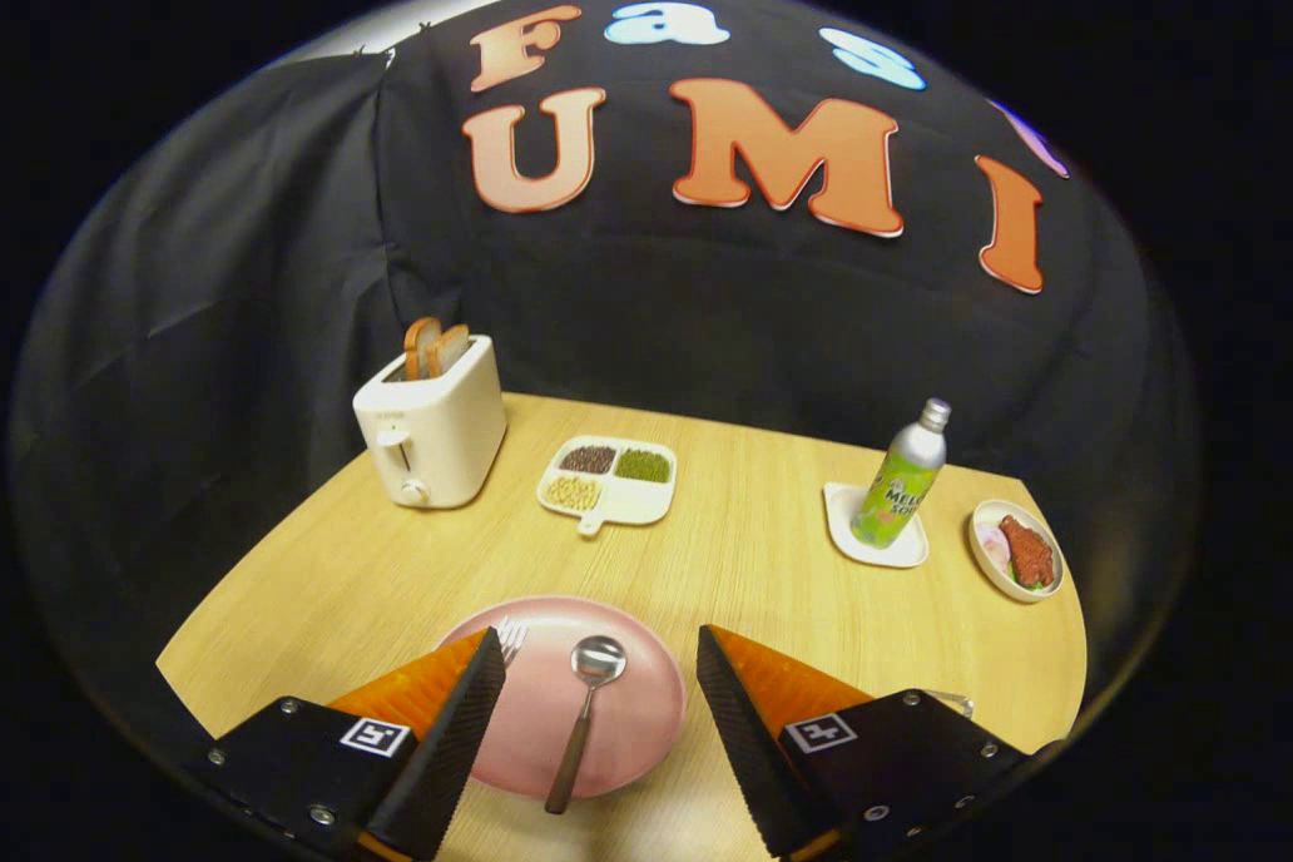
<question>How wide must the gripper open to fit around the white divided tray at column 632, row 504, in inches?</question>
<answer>Best guess: 6.5 inches.</answer>
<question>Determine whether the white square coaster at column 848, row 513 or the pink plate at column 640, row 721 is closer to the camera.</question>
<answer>The pink plate is nearer the lens.</answer>
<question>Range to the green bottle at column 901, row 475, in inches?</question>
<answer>Depth: 13.5 inches.</answer>
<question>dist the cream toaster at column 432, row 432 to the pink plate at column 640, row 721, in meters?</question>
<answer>Straight line: 0.357 meters.</answer>
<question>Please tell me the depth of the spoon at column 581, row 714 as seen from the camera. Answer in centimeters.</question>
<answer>25.8 centimeters or so.</answer>
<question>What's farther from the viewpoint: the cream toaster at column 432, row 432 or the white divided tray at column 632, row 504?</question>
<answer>The white divided tray sits farther back.</answer>
